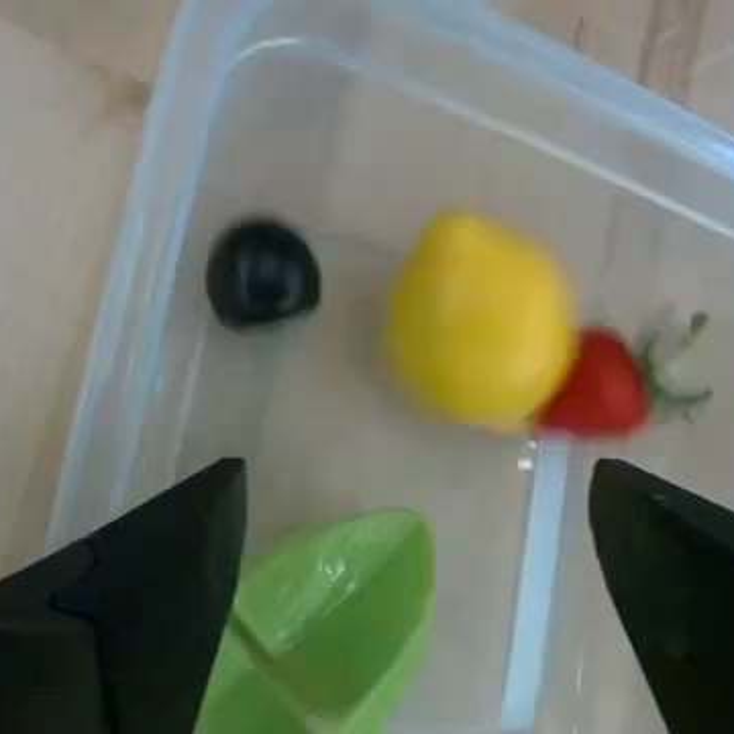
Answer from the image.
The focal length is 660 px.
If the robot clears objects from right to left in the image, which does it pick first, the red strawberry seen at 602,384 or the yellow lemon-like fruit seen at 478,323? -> the red strawberry
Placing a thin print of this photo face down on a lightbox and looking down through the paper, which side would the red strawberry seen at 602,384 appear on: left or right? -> left
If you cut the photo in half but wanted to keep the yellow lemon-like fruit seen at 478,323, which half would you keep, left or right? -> right
